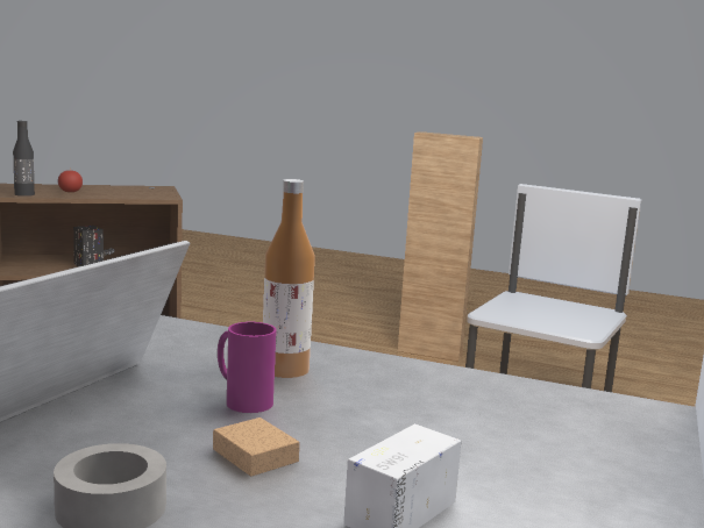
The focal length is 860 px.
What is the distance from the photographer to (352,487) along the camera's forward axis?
895 millimetres

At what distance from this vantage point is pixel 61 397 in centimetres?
119.8

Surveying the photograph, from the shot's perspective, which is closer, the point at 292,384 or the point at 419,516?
the point at 419,516

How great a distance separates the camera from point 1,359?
1.03m

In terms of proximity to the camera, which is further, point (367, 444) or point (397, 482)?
point (367, 444)

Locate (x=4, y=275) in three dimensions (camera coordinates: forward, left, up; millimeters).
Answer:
(2710, 1099, -35)

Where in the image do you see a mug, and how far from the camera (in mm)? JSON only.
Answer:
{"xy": [248, 365], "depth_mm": 1166}

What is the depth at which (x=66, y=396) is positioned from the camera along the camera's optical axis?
47.37 inches

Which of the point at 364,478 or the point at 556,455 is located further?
the point at 556,455

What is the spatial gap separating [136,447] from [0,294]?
22.9 cm

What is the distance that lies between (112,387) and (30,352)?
187 mm

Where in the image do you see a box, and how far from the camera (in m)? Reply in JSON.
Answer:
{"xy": [256, 446], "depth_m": 1.022}

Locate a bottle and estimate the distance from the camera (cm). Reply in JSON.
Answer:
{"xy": [290, 286], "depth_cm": 128.7}

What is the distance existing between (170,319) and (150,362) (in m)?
0.23

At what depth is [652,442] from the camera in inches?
45.90

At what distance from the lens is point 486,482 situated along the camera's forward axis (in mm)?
1026

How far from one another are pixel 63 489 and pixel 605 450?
2.240 feet

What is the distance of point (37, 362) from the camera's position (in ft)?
3.61

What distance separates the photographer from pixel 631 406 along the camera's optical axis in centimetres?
129.0

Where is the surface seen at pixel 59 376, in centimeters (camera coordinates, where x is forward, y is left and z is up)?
(116.6, 39.7, -15.3)
